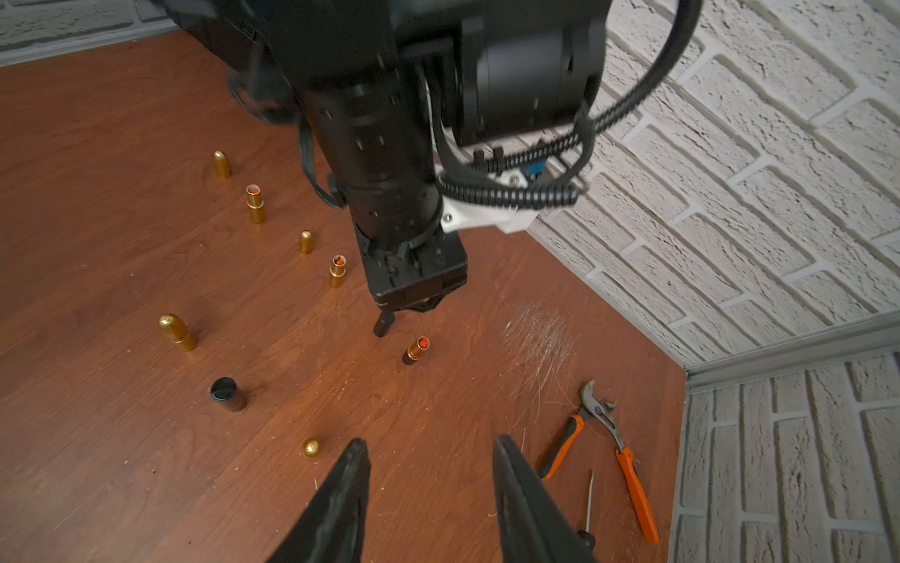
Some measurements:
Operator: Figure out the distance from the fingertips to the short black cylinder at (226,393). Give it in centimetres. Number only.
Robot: 26.9
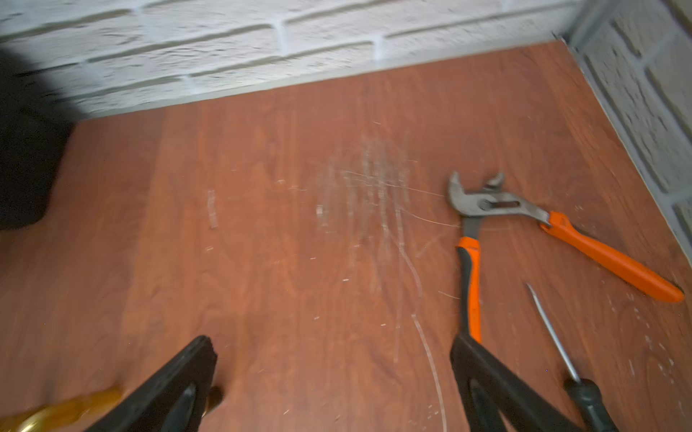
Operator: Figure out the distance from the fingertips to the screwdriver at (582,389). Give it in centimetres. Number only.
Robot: 23.5
